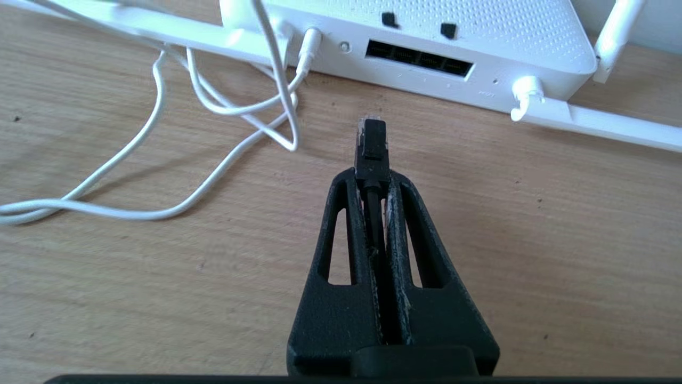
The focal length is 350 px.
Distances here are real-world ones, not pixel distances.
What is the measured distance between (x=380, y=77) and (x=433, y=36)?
0.036m

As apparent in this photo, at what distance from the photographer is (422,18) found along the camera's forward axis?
0.183 meters

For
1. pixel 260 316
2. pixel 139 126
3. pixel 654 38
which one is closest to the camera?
pixel 260 316

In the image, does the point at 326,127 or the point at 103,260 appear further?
the point at 326,127

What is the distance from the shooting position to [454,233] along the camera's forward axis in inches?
6.33

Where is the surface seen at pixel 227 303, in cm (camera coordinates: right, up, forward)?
(-4.2, -3.9, 12.9)

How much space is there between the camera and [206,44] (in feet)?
0.541

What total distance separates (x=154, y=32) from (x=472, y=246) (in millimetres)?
178

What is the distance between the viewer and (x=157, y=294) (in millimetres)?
127

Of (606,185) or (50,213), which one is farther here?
(606,185)

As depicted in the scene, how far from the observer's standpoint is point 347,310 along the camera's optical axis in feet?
0.246

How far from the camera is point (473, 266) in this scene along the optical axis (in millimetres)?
153

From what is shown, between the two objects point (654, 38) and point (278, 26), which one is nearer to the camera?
point (278, 26)

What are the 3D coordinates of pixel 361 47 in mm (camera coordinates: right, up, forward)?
(11, 80, 184)

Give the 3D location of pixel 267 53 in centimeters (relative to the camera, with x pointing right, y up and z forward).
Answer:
(-3.5, 7.0, 16.8)

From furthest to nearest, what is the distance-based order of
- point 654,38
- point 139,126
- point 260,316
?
point 654,38 → point 139,126 → point 260,316

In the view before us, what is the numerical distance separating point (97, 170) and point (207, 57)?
0.282 feet

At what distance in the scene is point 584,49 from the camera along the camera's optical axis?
0.194m

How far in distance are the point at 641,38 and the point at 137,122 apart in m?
0.361

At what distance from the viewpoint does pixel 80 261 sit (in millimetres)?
130

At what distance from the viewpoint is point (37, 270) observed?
126 mm

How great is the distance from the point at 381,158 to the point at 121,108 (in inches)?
5.22

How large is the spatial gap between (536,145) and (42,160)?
246 mm
